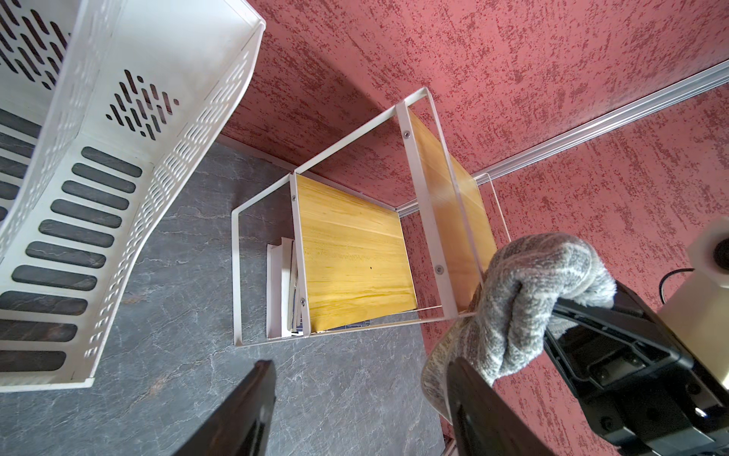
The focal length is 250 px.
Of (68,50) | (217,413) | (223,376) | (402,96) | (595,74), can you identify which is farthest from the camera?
(595,74)

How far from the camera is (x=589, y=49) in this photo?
0.452 meters

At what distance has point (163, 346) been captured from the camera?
316 millimetres

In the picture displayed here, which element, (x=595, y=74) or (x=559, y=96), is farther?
(x=559, y=96)

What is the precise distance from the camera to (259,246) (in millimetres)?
463

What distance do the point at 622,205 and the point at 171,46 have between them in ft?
3.091

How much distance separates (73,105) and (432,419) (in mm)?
929

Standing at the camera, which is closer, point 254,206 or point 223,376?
point 223,376

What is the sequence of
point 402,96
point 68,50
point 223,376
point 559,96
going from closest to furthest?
point 68,50 < point 223,376 < point 402,96 < point 559,96

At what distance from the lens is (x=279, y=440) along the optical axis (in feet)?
1.285

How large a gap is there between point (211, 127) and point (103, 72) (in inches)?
5.61

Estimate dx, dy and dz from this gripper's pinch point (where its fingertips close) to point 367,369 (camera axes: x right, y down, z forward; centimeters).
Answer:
(1.3, 25.9, 49.5)

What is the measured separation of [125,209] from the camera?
0.322 meters

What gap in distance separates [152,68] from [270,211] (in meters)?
0.282

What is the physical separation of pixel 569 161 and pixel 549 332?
0.756m

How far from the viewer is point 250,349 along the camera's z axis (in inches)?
15.68

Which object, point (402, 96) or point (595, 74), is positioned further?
point (595, 74)

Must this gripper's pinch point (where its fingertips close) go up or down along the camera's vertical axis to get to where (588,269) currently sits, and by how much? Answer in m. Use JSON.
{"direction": "up", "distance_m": 0.025}

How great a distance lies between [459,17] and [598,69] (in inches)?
14.08

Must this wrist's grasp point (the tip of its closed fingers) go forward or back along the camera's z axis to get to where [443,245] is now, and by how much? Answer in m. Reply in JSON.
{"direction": "forward", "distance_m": 0.134}

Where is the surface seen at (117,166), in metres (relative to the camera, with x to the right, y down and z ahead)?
(-0.315, -0.072, 0.329)

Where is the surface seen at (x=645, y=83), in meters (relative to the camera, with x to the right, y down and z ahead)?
(0.640, -0.301, 0.575)

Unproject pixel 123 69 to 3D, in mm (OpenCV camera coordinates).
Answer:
(-231, -143, 248)

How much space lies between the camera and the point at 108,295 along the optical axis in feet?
0.885

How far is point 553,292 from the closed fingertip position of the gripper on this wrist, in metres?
0.126

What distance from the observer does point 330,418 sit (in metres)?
0.475

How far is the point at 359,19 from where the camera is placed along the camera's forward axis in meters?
0.342
